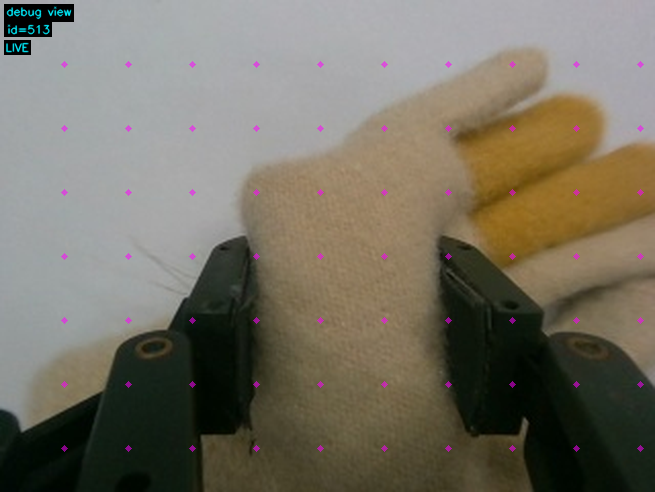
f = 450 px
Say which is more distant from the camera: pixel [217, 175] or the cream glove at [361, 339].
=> Pixel [217, 175] is further away.
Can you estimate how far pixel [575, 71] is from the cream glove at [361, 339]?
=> 14.8 centimetres
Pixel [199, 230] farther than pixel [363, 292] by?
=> 5.4 centimetres, approximately.
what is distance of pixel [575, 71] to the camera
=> Looks like 16.9 centimetres.
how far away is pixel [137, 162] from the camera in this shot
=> It's 15.0 centimetres away.
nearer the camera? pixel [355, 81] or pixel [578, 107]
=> Looks like pixel [578, 107].
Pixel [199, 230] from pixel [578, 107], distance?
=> Somewhere around 11.6 centimetres.
